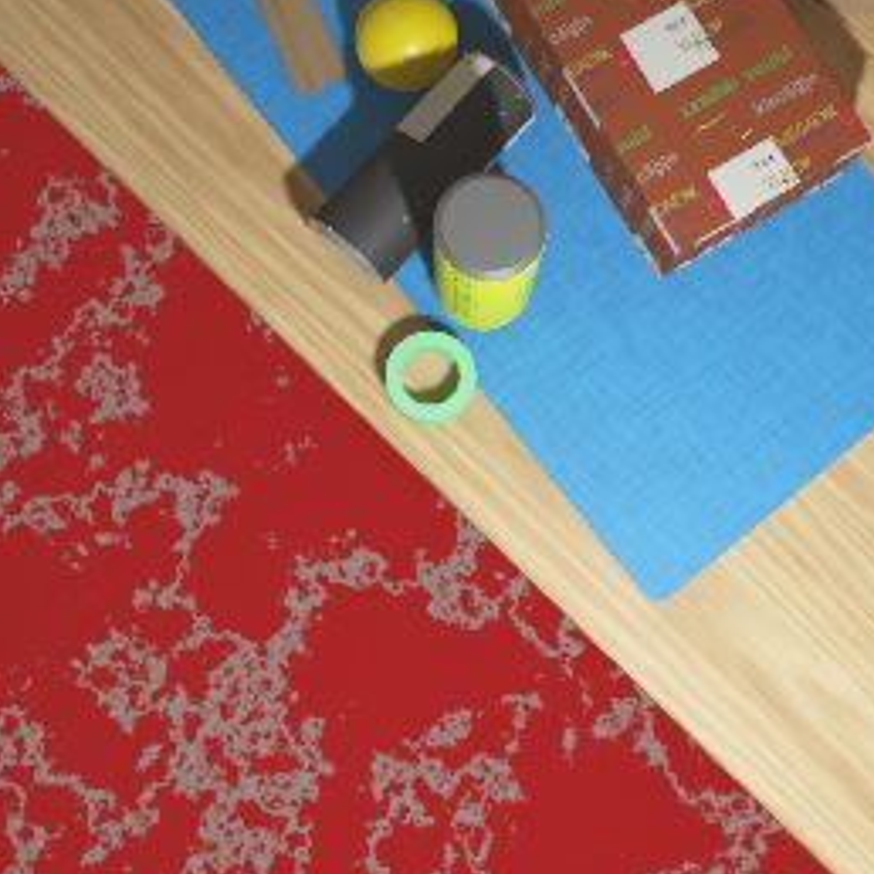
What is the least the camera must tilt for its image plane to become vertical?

84 degrees

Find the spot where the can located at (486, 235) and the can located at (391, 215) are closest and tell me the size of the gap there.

0.010 m

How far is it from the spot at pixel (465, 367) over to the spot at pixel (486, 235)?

0.123 m

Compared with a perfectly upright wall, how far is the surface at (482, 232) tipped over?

90 degrees

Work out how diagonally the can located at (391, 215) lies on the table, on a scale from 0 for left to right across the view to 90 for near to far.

49 degrees

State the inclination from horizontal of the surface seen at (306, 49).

0 degrees

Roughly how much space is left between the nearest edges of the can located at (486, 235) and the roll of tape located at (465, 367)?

0.011 m

